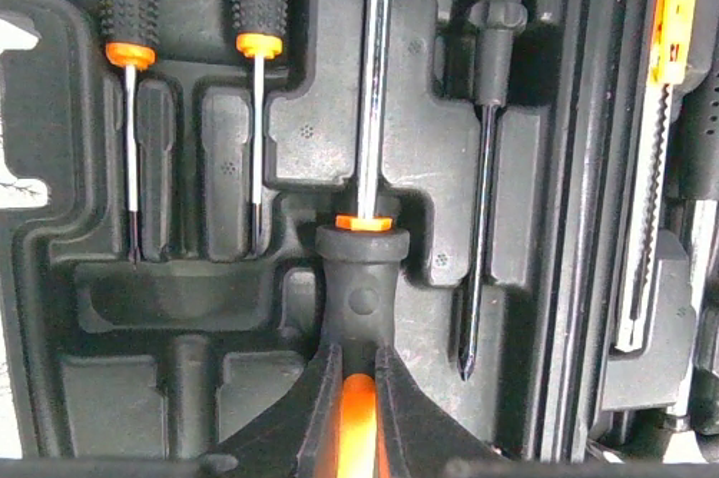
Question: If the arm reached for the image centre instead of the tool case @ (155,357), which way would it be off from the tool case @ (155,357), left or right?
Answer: right

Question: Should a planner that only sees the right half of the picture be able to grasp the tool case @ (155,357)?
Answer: no

